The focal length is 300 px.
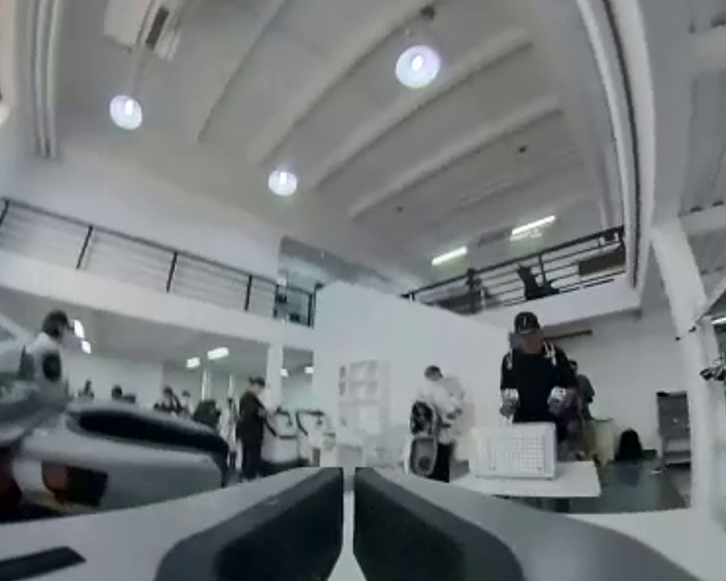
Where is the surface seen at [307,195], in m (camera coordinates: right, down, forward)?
(-1.217, -2.112, 6.378)

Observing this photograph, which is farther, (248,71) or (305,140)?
(305,140)

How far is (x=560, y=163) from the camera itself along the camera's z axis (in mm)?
4738

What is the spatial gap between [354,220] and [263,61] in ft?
12.688

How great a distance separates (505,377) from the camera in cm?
207.7

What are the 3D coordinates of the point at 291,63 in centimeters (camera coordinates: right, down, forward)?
(-103.3, -341.8, 385.4)

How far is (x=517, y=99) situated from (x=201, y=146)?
220.89 inches

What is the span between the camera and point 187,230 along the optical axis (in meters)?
4.810

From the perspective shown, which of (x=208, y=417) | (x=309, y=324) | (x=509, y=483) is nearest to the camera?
(x=509, y=483)

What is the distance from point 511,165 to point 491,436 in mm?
5209

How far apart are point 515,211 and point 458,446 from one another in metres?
4.889

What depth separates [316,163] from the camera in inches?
218.95

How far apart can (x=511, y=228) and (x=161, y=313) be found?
6.784 meters

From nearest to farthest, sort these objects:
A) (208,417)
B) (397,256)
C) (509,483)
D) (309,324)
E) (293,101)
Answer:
(509,483) < (208,417) < (293,101) < (309,324) < (397,256)

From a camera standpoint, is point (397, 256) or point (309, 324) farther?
point (397, 256)

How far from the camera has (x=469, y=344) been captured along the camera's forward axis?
374.3 cm

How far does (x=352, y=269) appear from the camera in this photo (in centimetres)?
696.6

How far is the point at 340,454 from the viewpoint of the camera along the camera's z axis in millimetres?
4101

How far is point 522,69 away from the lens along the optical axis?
3.489 m

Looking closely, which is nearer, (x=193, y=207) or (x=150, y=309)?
(x=150, y=309)

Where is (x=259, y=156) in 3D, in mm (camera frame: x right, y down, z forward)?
(-1946, -2610, 5325)

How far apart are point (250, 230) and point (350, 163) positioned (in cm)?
234.2

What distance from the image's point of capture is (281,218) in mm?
5892
